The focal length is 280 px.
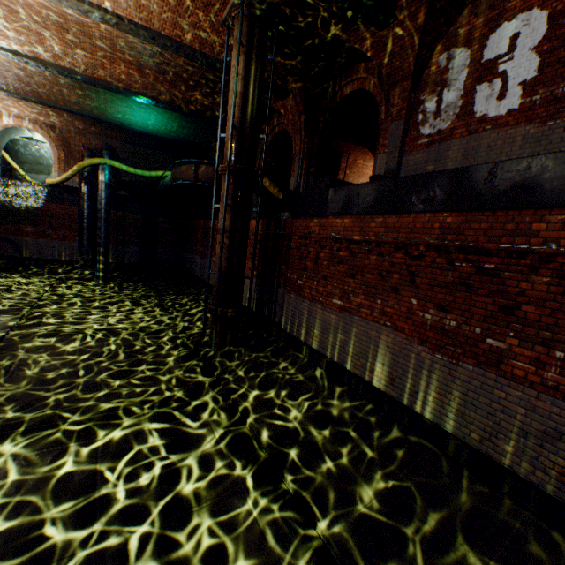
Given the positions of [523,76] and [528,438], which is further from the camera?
[523,76]

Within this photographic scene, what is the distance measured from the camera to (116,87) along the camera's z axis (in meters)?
12.4

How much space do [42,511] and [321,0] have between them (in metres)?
11.4

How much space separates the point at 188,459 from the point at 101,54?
46.4 ft

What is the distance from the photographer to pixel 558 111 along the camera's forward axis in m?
5.27

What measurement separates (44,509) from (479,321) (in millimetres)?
6641

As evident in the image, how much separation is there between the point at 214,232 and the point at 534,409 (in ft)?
46.9

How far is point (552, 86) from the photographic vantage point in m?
5.36

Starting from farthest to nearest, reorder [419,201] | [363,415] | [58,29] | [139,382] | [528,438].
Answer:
[58,29]
[139,382]
[363,415]
[419,201]
[528,438]

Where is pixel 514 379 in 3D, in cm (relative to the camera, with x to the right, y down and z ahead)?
(321, 134, 391)

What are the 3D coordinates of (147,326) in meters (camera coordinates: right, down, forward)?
(-5.07, 1.65, 10.65)

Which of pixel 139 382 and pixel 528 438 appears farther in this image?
pixel 139 382

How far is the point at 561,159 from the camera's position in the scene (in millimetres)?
3510

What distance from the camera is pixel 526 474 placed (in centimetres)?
377

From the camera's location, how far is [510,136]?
232 inches

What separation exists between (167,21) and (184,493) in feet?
38.8

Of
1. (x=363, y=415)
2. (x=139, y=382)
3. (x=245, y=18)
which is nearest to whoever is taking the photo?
(x=363, y=415)

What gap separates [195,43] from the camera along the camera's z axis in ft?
29.9

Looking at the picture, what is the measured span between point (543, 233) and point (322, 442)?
4638mm

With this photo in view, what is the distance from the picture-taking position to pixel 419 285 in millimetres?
5133

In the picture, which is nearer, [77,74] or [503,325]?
[503,325]

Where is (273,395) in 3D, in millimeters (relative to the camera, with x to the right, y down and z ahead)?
(-213, 2588, 6496)

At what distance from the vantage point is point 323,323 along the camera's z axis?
741 centimetres
